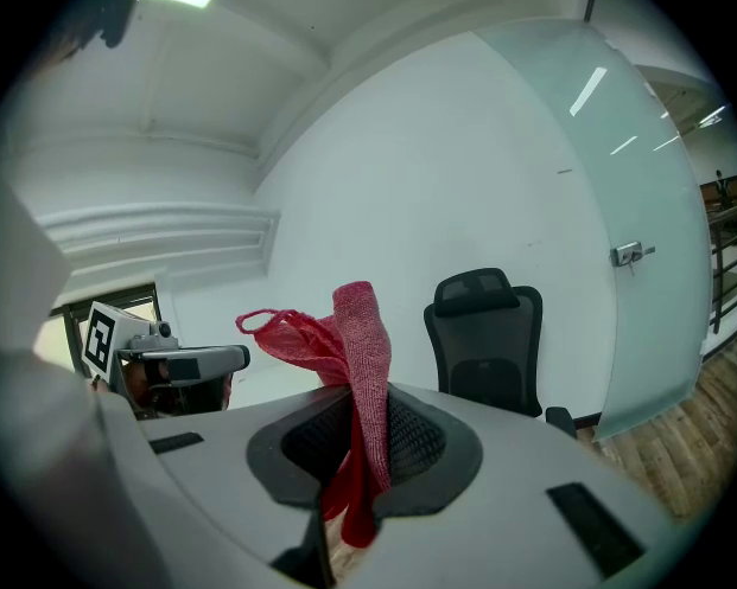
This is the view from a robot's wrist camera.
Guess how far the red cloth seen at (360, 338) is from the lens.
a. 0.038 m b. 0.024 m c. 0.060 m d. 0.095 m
d. 0.095 m
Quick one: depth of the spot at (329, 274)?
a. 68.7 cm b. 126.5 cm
b. 126.5 cm
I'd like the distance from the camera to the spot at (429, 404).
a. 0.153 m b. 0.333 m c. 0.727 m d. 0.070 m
d. 0.070 m
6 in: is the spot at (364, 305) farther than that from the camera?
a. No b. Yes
a. No
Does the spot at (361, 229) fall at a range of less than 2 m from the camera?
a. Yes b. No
a. Yes
